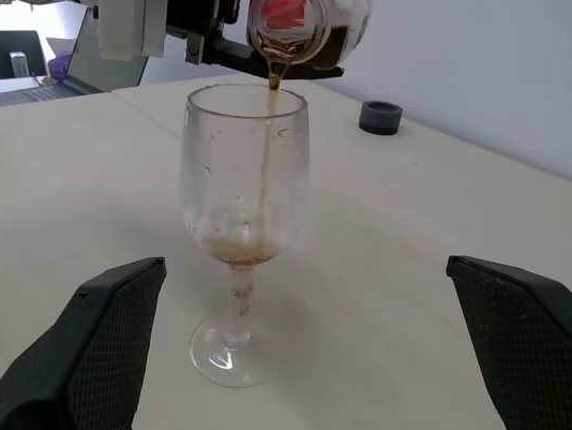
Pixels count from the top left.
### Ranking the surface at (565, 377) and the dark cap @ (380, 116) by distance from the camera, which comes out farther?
dark cap @ (380, 116)

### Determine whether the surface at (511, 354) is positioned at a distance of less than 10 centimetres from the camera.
Yes.

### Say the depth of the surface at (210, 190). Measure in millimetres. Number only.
207

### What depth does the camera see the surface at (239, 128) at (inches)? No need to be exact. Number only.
7

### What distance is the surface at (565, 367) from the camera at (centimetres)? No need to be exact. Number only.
7

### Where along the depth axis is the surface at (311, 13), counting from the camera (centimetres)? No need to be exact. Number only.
20

